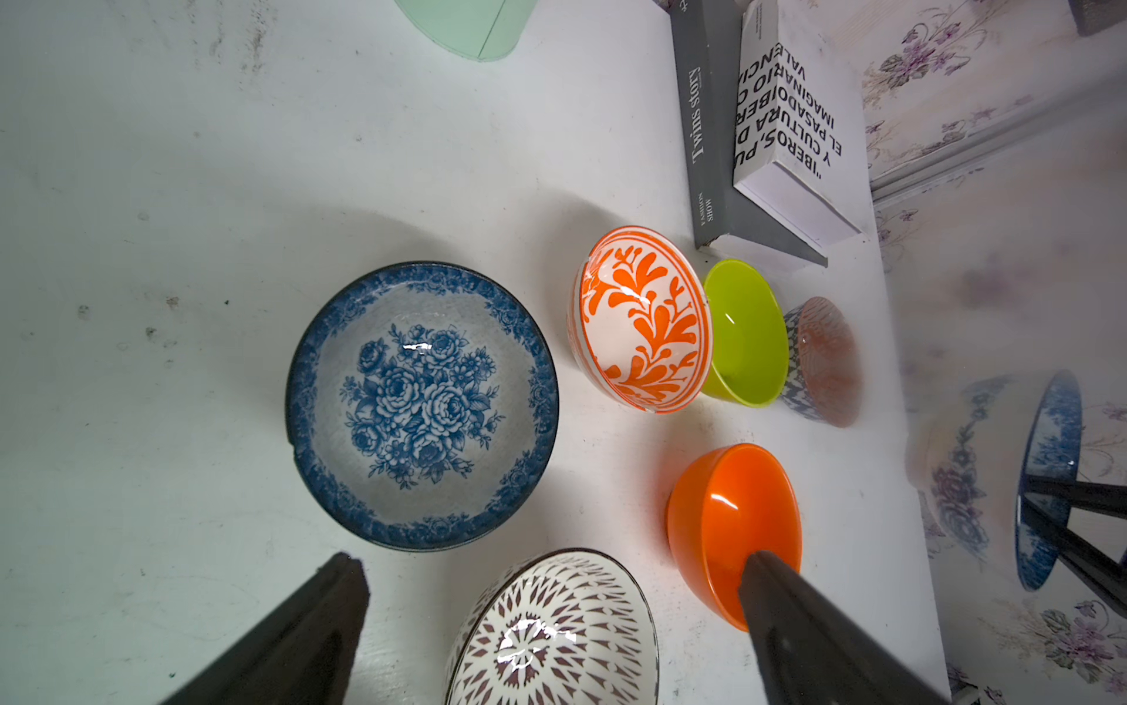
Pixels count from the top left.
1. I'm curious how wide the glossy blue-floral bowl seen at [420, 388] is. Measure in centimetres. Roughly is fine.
approximately 12 cm
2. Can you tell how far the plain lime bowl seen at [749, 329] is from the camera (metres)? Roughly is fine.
approximately 0.36 m
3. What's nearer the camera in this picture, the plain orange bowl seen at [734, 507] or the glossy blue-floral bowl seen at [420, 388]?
the glossy blue-floral bowl
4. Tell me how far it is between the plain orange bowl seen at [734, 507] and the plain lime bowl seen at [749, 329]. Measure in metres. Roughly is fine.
approximately 0.14 m
